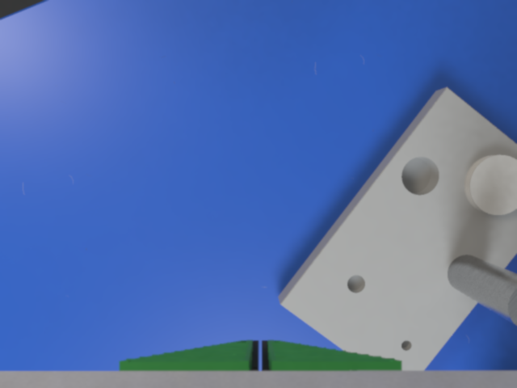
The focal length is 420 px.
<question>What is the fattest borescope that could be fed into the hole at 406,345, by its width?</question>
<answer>0.3 inches</answer>
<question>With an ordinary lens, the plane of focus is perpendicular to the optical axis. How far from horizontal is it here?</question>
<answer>5 deg</answer>
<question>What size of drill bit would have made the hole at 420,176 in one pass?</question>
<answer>1.0 inches</answer>
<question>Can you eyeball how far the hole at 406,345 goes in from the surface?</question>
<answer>0.2 inches</answer>
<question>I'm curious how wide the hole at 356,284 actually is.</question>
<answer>0.5 inches</answer>
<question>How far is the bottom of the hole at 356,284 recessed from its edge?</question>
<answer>0.2 inches</answer>
